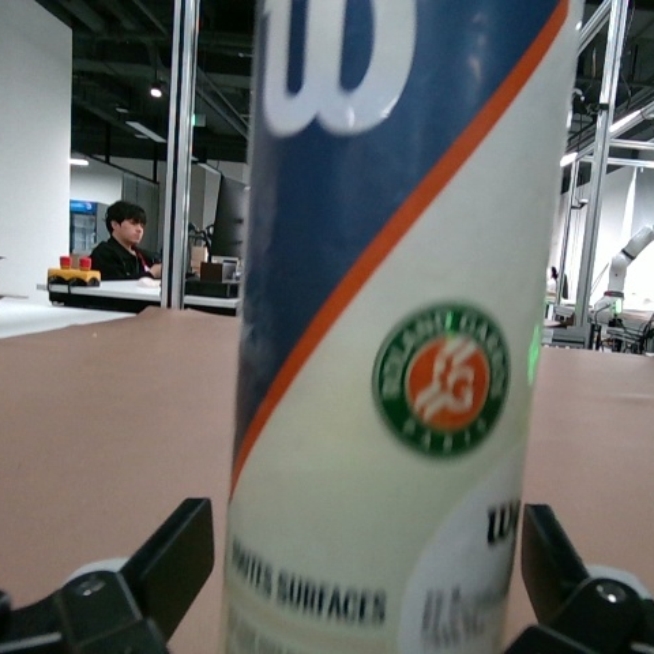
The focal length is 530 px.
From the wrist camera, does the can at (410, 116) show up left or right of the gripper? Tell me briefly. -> Right, no doubt.
